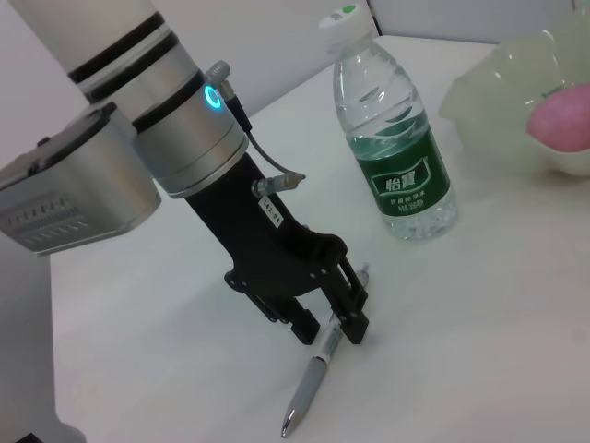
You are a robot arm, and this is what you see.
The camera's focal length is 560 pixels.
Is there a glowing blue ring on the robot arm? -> Yes, there is a glowing blue ring on the silver part of the arm.
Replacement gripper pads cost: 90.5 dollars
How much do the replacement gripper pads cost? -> The replacement gripper pads cost 90.5 dollars.
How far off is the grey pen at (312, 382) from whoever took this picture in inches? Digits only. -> 14.2
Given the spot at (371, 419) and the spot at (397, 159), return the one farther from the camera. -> spot at (397, 159)
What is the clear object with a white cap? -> It is a plastic water bottle with a green label.
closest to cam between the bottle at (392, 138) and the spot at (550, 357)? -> spot at (550, 357)
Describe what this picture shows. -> A silver and black robot arm has its gripper at a pen on a white table, with a water bottle and a pale green bowl holding something pink nearby.
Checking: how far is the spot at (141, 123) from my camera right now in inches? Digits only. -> 10.6
